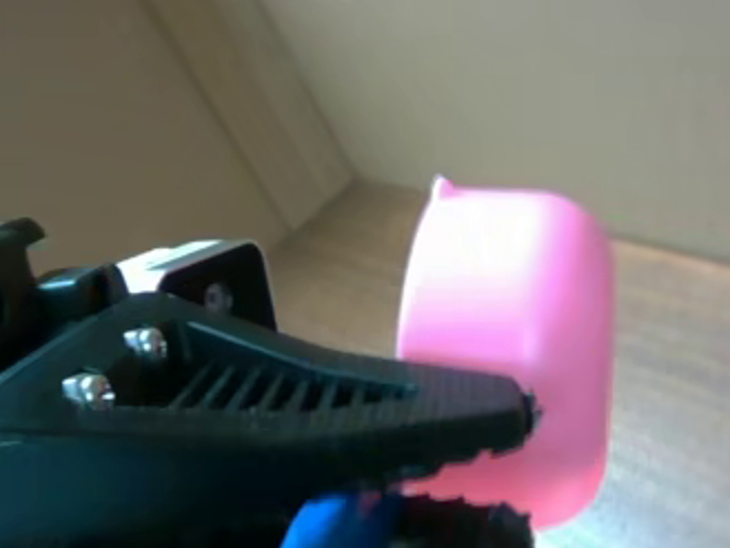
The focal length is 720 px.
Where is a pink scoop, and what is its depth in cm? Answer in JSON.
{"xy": [504, 307], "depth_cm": 12.0}
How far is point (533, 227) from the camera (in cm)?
12.8
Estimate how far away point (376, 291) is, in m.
0.709
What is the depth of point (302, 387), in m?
0.115
